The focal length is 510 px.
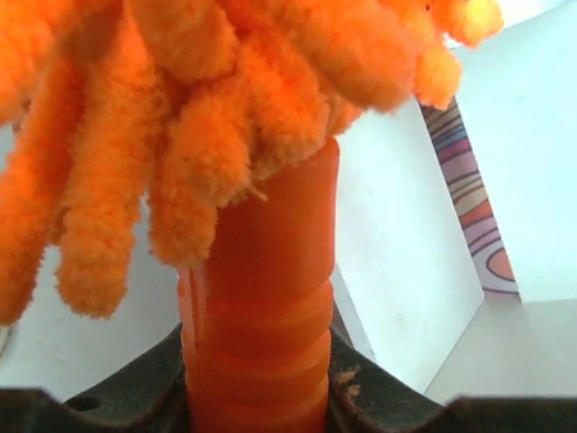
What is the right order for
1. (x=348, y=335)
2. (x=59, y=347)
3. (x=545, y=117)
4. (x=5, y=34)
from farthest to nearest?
1. (x=59, y=347)
2. (x=545, y=117)
3. (x=348, y=335)
4. (x=5, y=34)

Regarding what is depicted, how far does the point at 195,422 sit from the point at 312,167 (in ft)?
0.149

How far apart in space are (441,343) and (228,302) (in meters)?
0.282

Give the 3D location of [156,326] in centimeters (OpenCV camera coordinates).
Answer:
(-12.0, 10.0, 45.2)

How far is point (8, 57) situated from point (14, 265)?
0.070ft

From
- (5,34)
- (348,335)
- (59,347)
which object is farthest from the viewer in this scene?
(59,347)

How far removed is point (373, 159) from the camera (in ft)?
0.981

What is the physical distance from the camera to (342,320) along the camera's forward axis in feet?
0.887

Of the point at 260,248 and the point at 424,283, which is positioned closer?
the point at 260,248

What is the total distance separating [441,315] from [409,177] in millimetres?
90

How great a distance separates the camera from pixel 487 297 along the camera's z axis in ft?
1.237

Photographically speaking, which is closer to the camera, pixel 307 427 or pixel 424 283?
pixel 307 427

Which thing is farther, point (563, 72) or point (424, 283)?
point (424, 283)

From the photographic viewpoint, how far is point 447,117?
0.653 metres

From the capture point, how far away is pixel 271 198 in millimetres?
61

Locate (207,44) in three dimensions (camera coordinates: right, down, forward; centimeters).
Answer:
(-0.8, -1.6, 4.9)

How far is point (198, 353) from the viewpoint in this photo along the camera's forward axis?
0.074 m

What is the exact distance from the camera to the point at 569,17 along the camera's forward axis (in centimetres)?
27.3

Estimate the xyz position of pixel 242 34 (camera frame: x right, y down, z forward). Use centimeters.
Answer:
(-0.5, -1.8, 5.2)

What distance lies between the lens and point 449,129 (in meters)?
0.657

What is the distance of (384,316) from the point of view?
280 millimetres

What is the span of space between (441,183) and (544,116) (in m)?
0.078

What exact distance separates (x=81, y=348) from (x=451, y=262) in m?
0.293
